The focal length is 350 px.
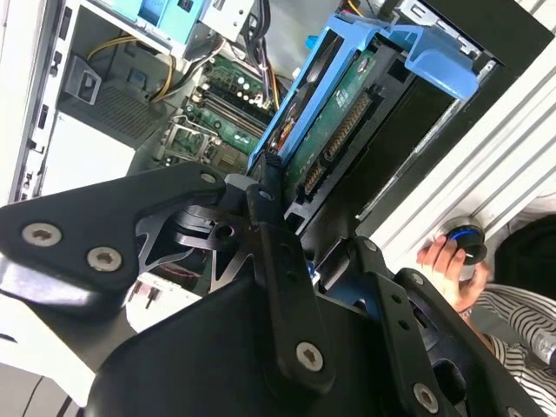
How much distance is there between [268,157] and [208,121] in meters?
0.343

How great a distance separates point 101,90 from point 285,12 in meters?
0.240

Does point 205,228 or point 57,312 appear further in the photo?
point 205,228

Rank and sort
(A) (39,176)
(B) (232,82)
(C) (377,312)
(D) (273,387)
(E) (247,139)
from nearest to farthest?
(D) (273,387)
(C) (377,312)
(A) (39,176)
(B) (232,82)
(E) (247,139)

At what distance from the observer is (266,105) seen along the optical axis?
0.439 meters

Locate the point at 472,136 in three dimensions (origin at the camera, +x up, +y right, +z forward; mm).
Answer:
(101, 280, 489)

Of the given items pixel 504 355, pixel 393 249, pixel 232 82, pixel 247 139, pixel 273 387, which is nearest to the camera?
pixel 273 387

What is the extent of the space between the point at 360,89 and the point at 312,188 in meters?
0.038

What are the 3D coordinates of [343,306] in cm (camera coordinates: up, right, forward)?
(-2.6, 1.8, 9.1)

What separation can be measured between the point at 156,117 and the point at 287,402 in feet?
1.387

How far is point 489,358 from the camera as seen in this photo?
92 millimetres

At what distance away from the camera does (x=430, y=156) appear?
0.324 m

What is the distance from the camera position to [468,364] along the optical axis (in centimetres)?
9.1

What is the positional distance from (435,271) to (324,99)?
1.614 feet

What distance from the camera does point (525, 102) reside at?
0.462 metres

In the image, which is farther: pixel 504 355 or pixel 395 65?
pixel 504 355

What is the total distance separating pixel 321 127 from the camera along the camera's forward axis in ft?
0.446

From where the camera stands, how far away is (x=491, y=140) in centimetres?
49.1

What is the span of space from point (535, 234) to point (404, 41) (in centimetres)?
88.1

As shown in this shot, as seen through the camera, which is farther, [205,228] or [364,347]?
[205,228]

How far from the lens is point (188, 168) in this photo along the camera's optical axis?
0.353 ft

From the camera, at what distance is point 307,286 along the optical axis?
0.265 feet

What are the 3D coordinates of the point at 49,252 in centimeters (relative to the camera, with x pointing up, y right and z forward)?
(-0.8, -4.1, 6.2)
